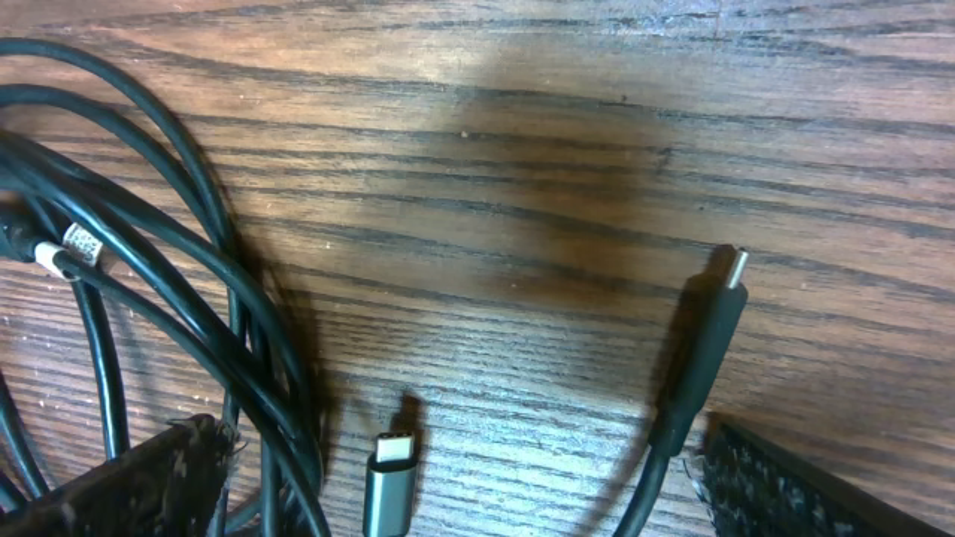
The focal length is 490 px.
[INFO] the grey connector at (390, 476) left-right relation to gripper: left
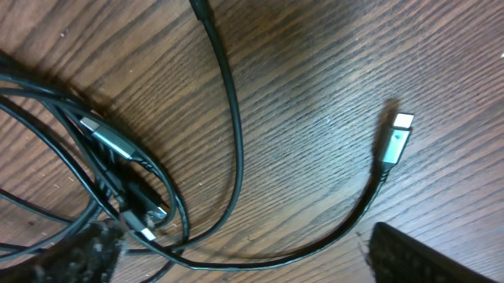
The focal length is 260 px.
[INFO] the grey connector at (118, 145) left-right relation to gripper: left
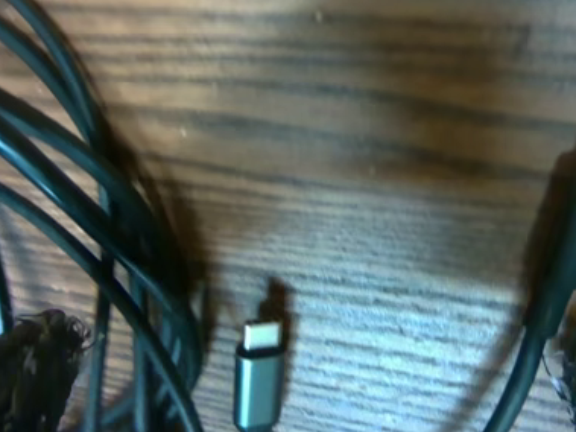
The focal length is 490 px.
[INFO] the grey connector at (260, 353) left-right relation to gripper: left
